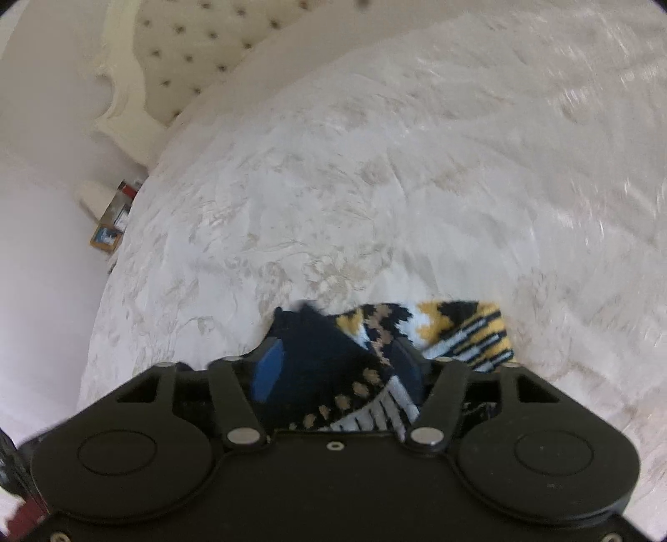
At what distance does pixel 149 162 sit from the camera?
132.2cm

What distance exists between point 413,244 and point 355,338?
0.267ft

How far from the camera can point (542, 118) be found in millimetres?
193

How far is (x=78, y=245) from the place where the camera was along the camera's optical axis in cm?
129.3

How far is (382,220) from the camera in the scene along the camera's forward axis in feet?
0.84

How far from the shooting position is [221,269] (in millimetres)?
395

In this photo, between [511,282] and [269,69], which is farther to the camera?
[269,69]

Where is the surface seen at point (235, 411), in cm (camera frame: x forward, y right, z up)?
(6.6, -2.4, -3.2)

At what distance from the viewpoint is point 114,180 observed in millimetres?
1383

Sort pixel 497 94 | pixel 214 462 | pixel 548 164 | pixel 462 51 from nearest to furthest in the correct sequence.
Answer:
pixel 214 462 < pixel 548 164 < pixel 497 94 < pixel 462 51

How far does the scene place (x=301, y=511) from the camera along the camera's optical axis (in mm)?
39

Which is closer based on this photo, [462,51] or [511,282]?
[511,282]

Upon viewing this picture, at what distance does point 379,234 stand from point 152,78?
147.8 centimetres

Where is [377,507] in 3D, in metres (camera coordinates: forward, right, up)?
(0.039, 0.006, -0.037)

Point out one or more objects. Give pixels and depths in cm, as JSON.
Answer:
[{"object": "patterned socks", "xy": [376, 334], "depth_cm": 20.4}]

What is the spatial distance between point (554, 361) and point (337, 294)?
0.17 meters

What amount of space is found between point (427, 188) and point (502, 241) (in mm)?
86

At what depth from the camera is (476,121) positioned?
24.4 cm
